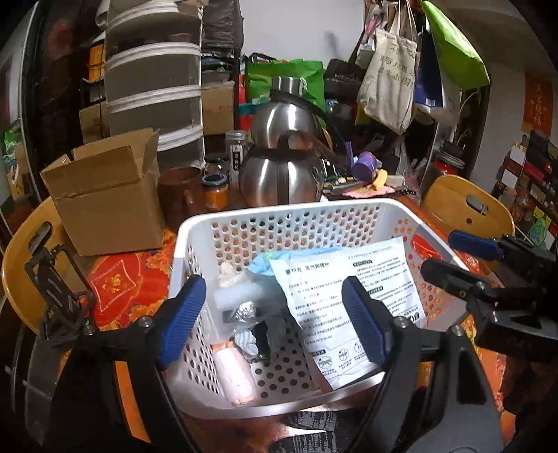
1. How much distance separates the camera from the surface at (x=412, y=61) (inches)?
18.6
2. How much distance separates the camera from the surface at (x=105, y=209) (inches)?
10.8
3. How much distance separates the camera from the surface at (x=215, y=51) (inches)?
25.1
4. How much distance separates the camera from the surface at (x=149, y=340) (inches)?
2.4
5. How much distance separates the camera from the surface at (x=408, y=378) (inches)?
1.6
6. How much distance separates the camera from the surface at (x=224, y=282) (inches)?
8.7
